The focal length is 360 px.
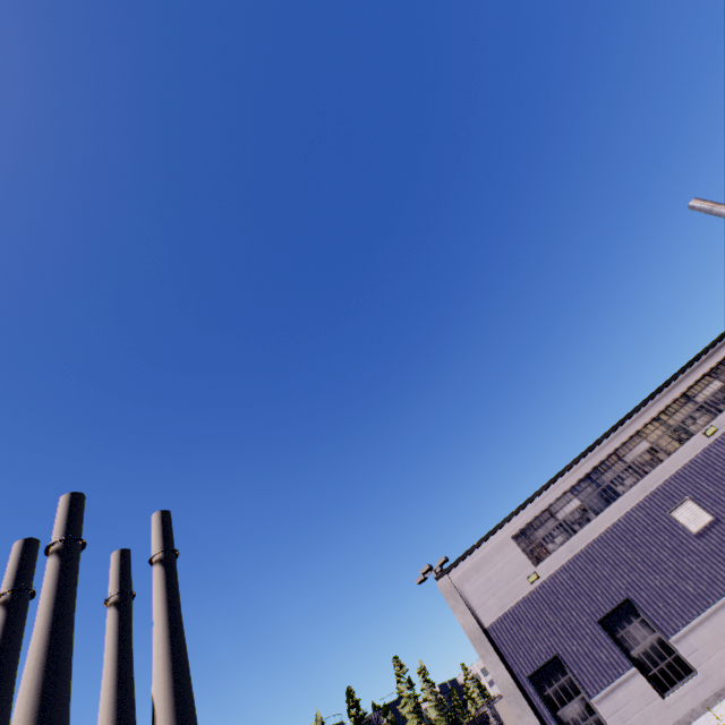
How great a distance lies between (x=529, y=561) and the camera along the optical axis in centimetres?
1597

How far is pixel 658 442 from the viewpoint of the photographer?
51.4 feet

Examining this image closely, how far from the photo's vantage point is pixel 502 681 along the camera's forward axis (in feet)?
47.3

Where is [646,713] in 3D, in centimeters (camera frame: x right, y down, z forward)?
(959, 1185, 1225)

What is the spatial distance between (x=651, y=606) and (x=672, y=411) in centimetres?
786

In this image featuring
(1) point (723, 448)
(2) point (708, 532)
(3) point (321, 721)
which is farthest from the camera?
(3) point (321, 721)

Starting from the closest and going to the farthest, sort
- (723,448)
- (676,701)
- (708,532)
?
(676,701)
(708,532)
(723,448)

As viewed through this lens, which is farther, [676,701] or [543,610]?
[543,610]

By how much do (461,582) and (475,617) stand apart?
1.40 metres

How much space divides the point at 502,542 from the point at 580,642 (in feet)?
13.9

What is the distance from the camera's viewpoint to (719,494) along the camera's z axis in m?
13.8

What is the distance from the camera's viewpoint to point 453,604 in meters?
16.6

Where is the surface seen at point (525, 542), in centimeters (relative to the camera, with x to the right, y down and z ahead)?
(741, 818, 1652)

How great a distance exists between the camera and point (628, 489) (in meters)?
15.4

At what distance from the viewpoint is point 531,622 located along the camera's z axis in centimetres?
1495

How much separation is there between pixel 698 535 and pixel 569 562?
4652 millimetres

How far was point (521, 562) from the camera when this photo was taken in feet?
52.9

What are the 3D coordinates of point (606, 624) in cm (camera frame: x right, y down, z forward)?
(934, 1003, 1387)

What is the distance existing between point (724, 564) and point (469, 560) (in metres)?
9.18

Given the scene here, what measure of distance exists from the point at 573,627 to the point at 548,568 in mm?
2062

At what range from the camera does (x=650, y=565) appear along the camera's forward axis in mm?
13875

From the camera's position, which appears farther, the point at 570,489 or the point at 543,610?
the point at 570,489
